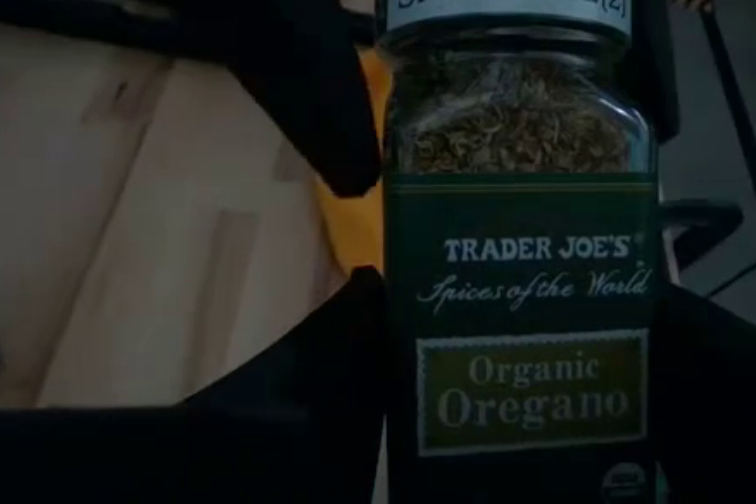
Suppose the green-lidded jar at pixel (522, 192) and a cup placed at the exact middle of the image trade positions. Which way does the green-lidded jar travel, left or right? left
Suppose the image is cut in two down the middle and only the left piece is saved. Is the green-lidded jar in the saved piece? no
